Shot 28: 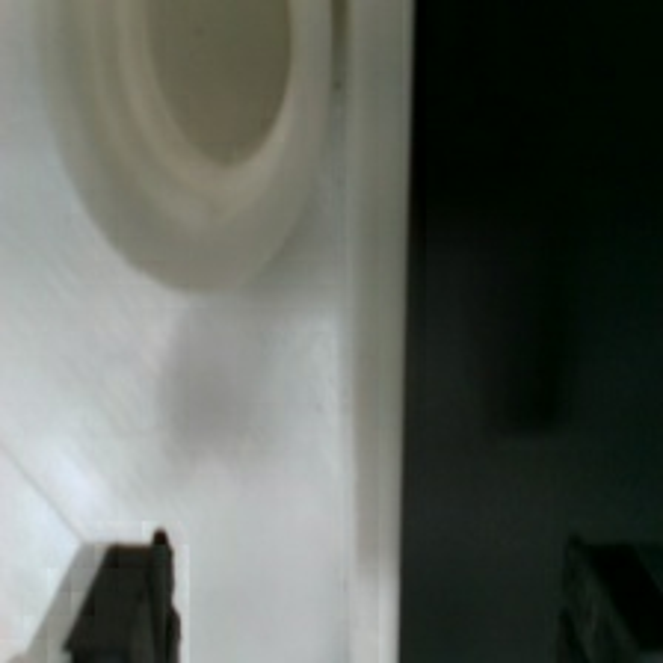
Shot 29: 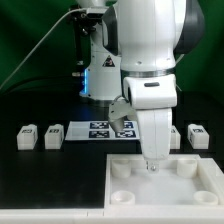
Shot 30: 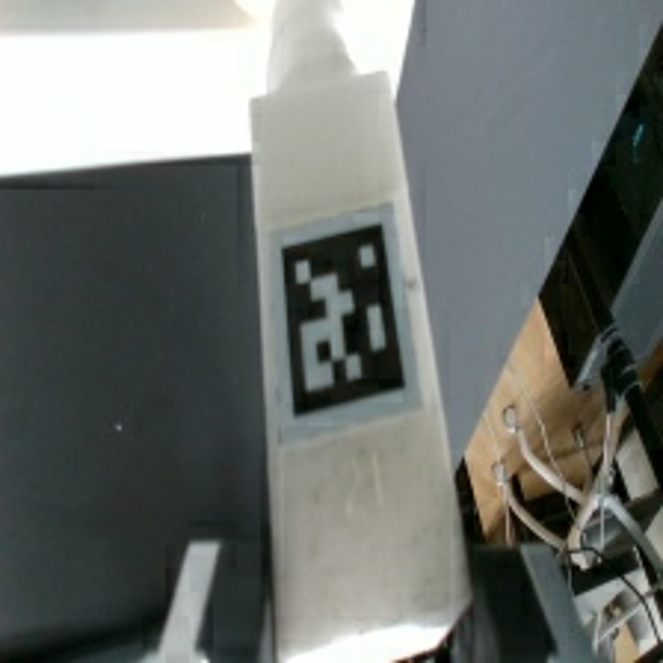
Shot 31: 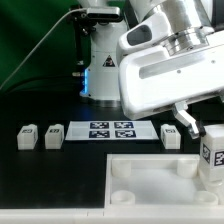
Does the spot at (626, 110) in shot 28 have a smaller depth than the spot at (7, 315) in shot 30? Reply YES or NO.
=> YES.
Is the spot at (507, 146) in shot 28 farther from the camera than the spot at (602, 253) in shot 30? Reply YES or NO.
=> NO.
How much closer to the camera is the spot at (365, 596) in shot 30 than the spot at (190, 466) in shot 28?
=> 3.6 cm.
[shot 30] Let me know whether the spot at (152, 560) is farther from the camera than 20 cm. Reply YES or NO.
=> YES.
